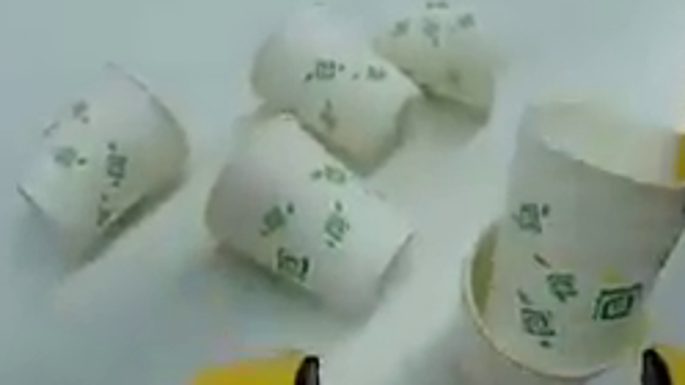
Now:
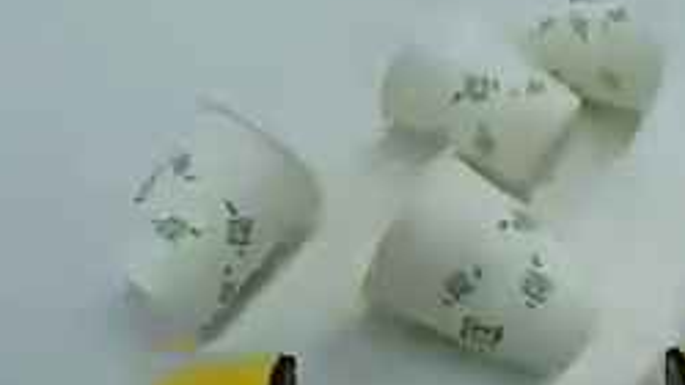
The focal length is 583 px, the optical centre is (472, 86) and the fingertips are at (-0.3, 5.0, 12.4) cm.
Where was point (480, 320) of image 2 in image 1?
[290, 251]
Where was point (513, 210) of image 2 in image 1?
[329, 166]
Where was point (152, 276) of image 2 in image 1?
[46, 193]
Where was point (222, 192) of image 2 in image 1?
[108, 135]
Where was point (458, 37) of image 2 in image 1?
[317, 28]
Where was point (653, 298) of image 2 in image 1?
[469, 266]
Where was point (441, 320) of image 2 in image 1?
[264, 253]
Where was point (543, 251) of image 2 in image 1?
[348, 200]
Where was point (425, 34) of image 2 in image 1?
[297, 25]
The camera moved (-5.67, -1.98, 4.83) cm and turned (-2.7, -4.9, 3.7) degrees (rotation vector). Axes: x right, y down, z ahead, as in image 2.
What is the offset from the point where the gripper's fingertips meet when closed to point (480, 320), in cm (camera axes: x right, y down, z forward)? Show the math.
Match in image 1: (290, 251)
Lens distortion: too large to triangulate
Depth ≈ 20.0 cm
Right of the camera ≈ 0.3 cm
Down from the camera ≈ 8.5 cm
From the fingertips = (right, down, depth) − fingertips = (0.3, 8.5, 20.0) − (-0.3, 5.0, 12.4) = (0.6, 3.5, 7.6) cm
Would closing now pinch that exact spot? no
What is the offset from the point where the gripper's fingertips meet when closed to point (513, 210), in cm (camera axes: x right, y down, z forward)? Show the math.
Match in image 1: (329, 166)
Lens distortion: small
Corrected for the turn = (329, 166) rotated by (2.7, 4.9, -3.7) degrees = (386, 144)
Shift in x = 386 − 513 = -127 px
Pixels from centre = 386 − 472 = -86 px
Depth = (focal length × move right − pixels from centre × move ahead) / shift = (583 × (-5.67) − (-86) × 4.83) / (-127) = (-3305.61 − (-415.38)) / (-127) = -2890.23 / (-127) = 22.8 cm
Right of the camera = (x − centre x) × depth / focal length = (513 − 472) × 22.8 / 583 = 1.6 cm
Down from the camera = (y − centre y) × depth / focal length = (210 − 86) × 22.8 / 583 = 4.8 cm
From the fingertips = (right, down, depth) − fingertips = (1.6, 4.8, 22.8) − (-0.3, 5.0, 12.4) = (1.9, -0.2, 10.4) cm
Would closing now pinch that exact spot? no
